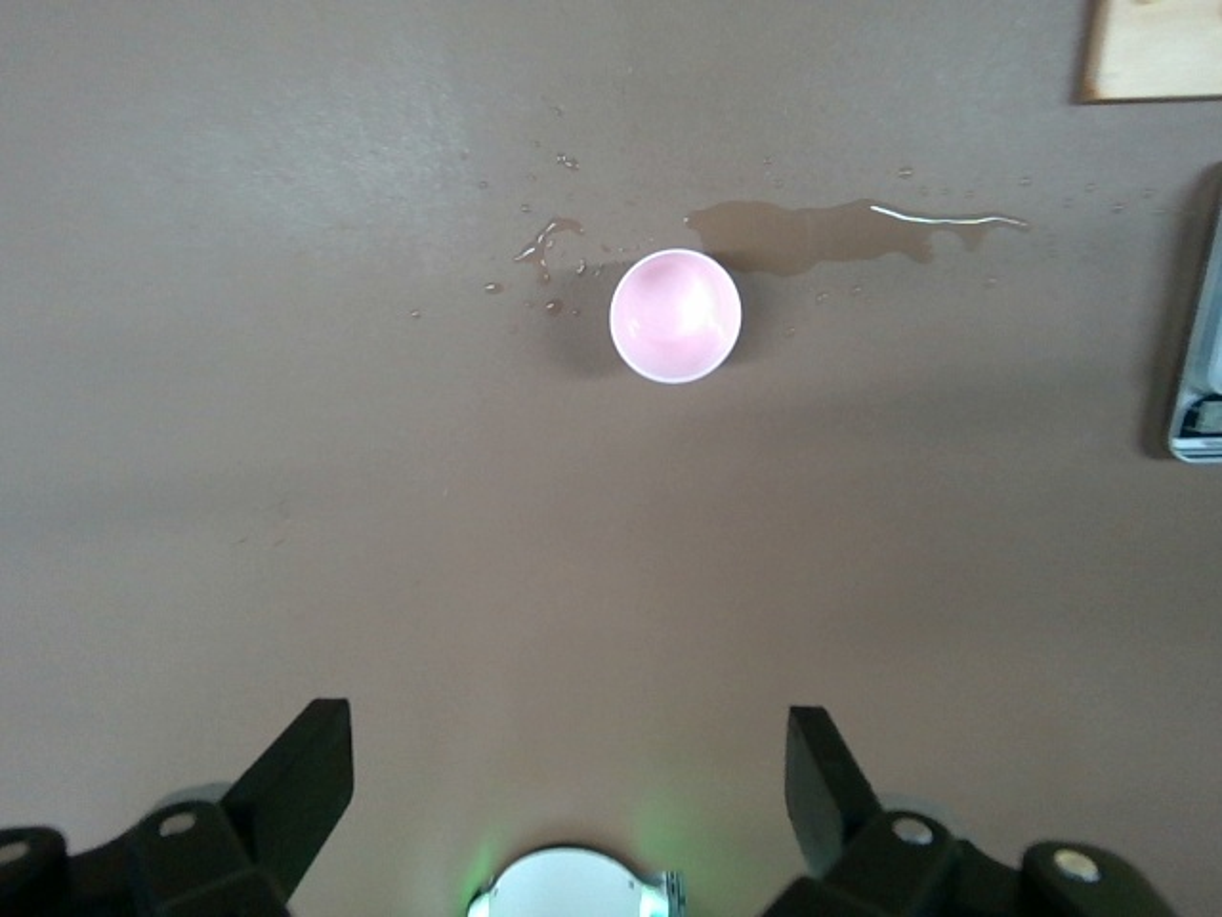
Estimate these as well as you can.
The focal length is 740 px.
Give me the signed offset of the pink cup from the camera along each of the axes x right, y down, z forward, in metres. 0.040, -0.107, 0.495
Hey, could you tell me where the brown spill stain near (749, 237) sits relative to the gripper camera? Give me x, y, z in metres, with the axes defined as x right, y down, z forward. 0.089, -0.153, 0.496
